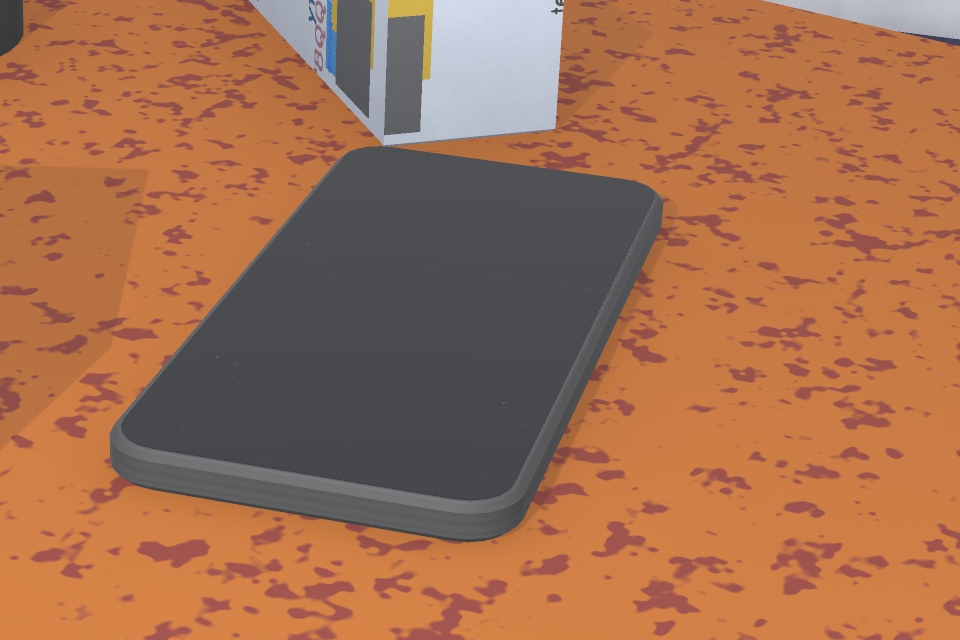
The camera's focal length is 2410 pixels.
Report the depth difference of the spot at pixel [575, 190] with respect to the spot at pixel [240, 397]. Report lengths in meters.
Around 0.098m
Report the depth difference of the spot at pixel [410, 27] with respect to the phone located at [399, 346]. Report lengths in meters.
Around 0.104m
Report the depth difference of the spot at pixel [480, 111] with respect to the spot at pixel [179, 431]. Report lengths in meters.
Around 0.156m
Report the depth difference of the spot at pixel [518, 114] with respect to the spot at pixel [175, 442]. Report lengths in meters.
Around 0.164m
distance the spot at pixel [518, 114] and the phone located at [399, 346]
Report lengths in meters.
Around 0.139m
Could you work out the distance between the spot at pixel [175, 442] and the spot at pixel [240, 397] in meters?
Around 0.021m
